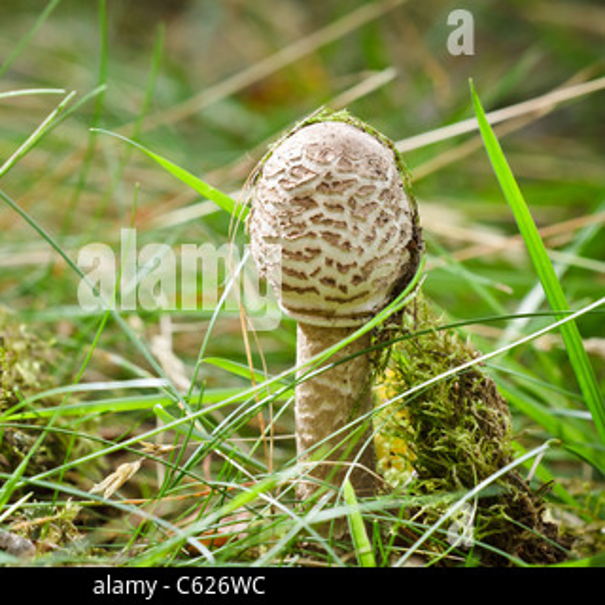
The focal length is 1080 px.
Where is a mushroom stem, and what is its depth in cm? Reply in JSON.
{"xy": [335, 411], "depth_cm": 35.3}
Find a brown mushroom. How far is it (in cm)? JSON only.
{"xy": [335, 273], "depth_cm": 31.6}
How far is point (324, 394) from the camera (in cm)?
35.0
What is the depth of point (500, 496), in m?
0.34
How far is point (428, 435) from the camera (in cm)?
34.8
